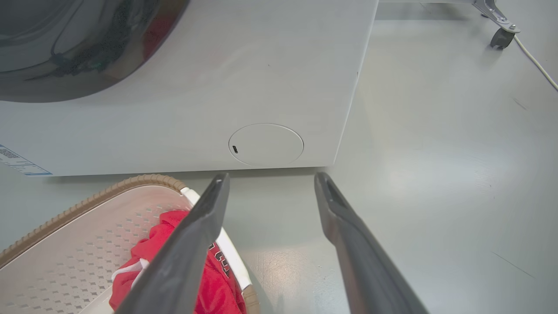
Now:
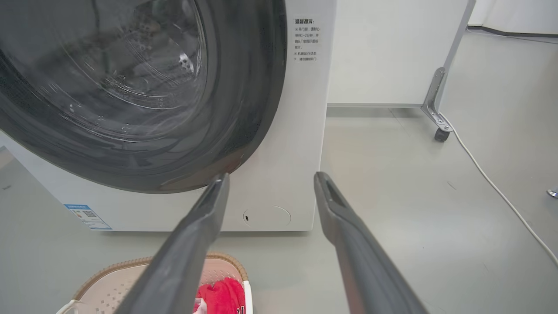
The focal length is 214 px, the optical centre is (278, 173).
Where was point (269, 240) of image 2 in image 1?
[270, 181]
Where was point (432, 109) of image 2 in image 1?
[490, 4]
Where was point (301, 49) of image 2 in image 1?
out of view
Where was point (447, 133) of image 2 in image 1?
[511, 35]
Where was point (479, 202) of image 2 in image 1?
[556, 125]
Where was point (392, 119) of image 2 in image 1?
[431, 21]
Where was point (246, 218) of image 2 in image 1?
[235, 149]
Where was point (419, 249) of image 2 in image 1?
[484, 188]
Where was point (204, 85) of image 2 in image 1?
out of view
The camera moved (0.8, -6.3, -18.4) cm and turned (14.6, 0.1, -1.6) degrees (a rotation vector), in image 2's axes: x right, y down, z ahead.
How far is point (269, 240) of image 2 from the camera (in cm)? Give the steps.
Same point in image 1: (270, 181)
Lens distortion: small
Corrected for the turn = (270, 181) rotated by (-14.6, -0.1, 1.6) degrees = (268, 237)
Shift in y = 237 - 240 = -3 px, too small to triangulate
Estimated depth ≈ 58.9 cm
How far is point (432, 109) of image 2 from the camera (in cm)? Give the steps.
Same point in image 1: (490, 4)
Lens distortion: too large to triangulate
Estimated depth ≈ 95.1 cm
